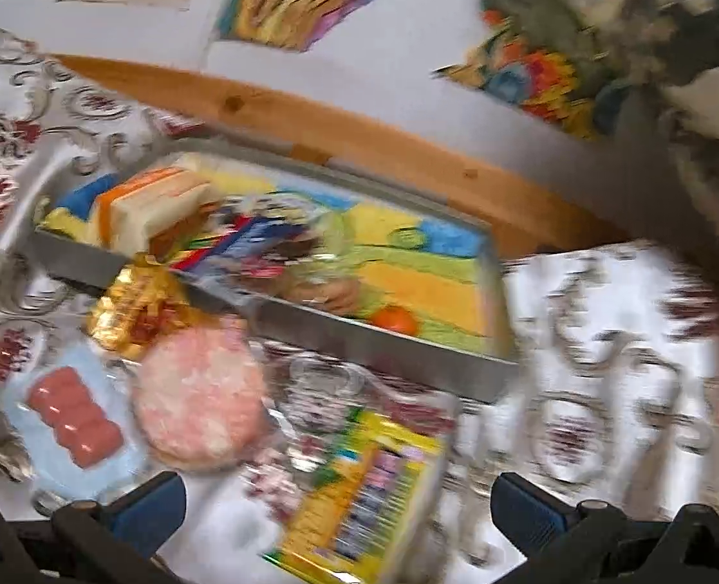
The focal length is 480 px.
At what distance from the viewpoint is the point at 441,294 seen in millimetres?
409

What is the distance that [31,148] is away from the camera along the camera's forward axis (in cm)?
32.3

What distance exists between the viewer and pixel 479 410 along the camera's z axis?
287 millimetres

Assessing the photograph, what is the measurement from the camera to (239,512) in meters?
0.220

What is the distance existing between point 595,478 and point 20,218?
0.426m

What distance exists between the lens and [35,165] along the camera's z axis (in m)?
0.316

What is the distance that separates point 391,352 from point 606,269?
248 mm

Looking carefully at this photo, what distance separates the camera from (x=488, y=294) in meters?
0.412

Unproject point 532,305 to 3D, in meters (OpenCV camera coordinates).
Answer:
(0.146, 0.008, 0.386)

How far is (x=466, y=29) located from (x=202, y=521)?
59.2cm

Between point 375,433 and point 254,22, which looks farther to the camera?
point 254,22

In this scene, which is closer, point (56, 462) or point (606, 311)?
point (56, 462)

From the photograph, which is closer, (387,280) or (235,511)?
(235,511)

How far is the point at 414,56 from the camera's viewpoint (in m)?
0.546

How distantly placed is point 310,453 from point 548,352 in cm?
20.0

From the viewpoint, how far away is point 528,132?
557mm

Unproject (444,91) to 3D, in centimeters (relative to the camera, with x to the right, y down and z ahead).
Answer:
(10.6, -25.3, 55.5)
